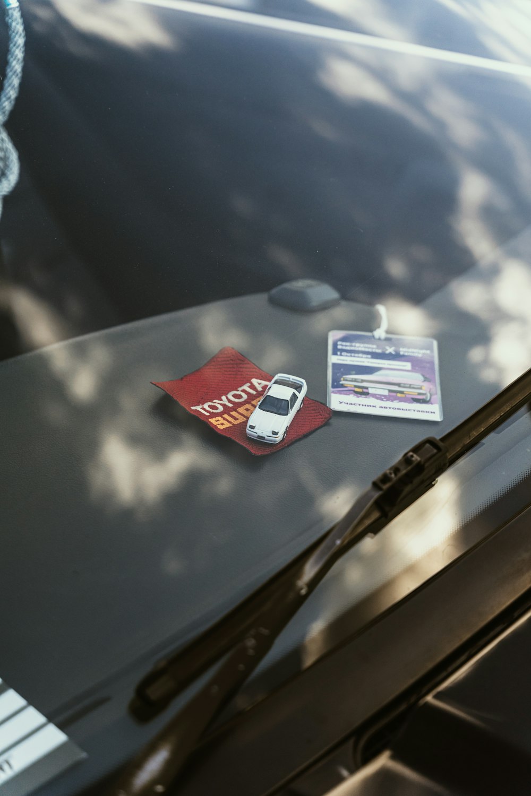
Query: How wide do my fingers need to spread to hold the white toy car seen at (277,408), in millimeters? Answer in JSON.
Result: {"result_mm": 31}
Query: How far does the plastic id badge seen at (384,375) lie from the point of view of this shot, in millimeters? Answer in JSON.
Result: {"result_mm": 987}
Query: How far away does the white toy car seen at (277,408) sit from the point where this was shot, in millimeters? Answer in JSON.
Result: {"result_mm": 932}
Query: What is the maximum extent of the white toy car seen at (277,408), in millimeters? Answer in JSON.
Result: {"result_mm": 63}
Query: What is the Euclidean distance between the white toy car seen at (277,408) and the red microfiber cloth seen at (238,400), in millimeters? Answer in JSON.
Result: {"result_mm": 35}
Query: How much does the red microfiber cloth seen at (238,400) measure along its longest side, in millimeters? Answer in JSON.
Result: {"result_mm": 147}
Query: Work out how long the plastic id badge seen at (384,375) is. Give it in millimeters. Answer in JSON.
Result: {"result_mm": 103}
